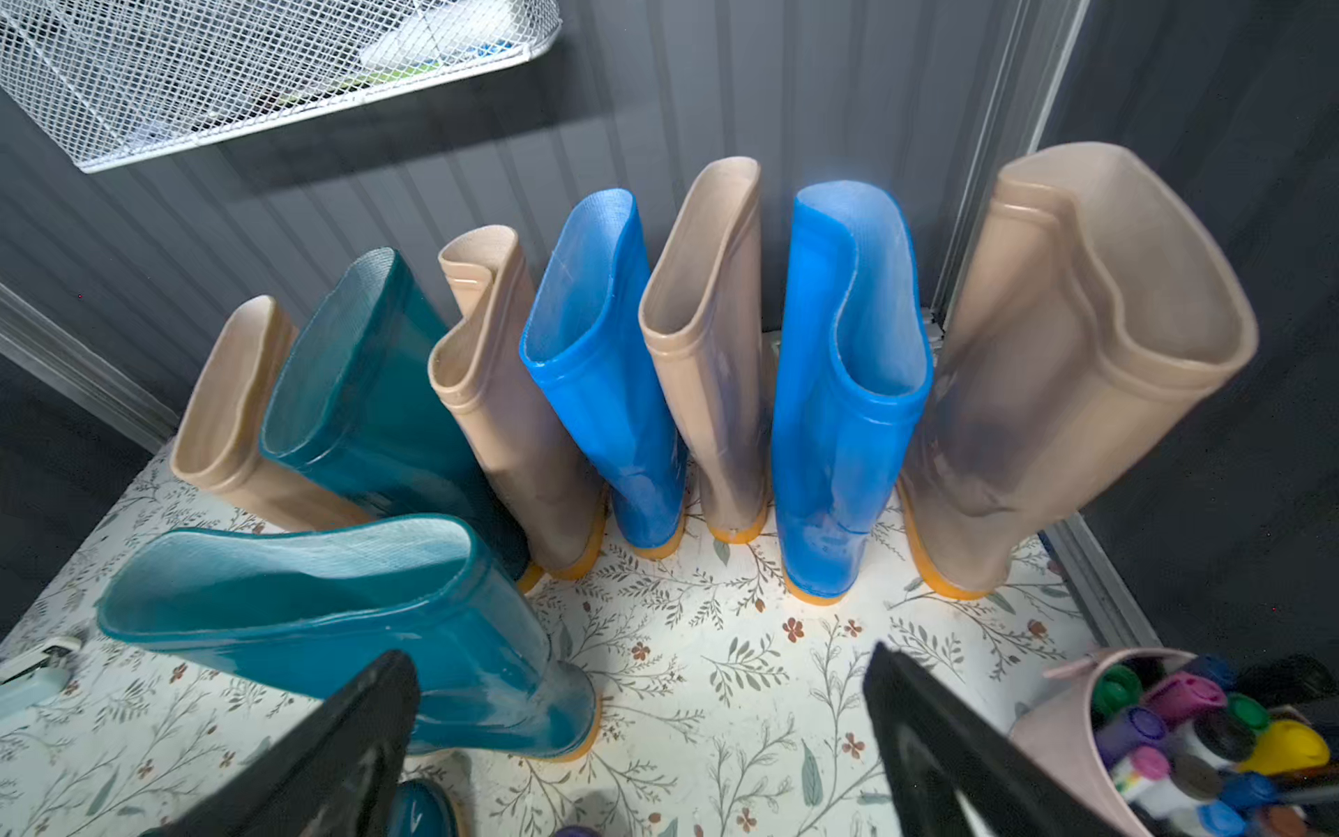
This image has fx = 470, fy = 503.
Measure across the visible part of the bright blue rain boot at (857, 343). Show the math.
Actual span ≈ 27.4 cm
Edge pixels: (833, 601), (873, 186)
Apparent span = √((873 − 833)² + (601 − 186)²) = 417 px
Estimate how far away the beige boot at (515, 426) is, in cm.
37.5
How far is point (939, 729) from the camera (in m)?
0.074
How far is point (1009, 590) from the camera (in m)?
0.375
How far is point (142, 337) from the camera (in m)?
0.655
